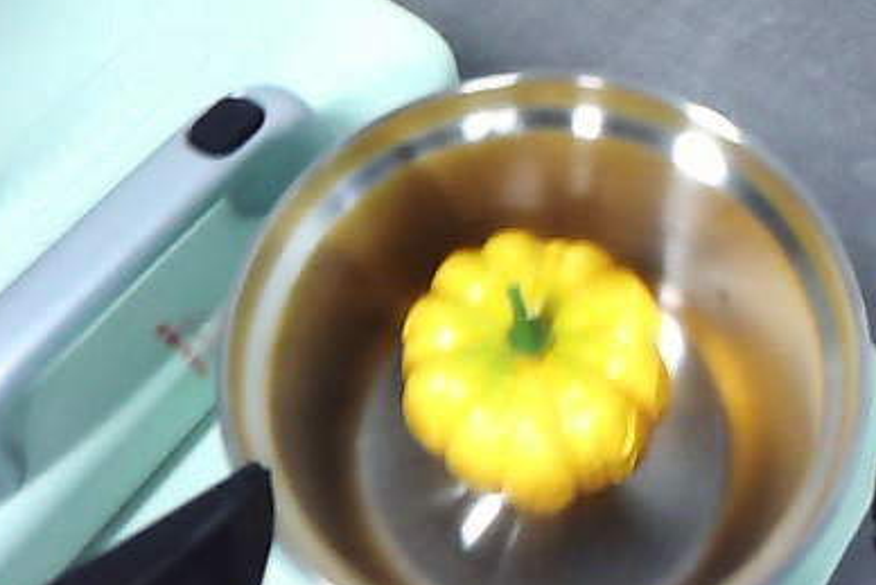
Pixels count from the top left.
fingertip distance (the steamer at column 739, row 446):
180 millimetres.
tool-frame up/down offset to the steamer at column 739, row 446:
Down 88 millimetres.
